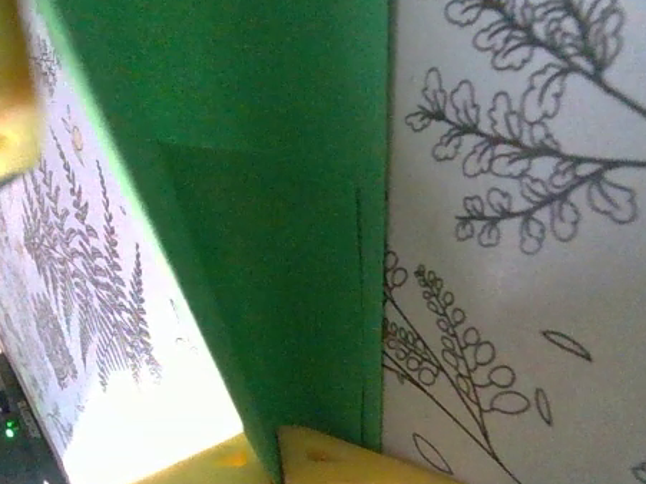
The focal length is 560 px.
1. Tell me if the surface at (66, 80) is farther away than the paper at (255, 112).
yes
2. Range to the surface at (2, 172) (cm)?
7.3 cm
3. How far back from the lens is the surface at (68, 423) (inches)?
11.4 in
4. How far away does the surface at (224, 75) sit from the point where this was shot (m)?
0.071 m
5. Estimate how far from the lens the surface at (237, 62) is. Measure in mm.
70 mm
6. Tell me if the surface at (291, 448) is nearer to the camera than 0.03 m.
no
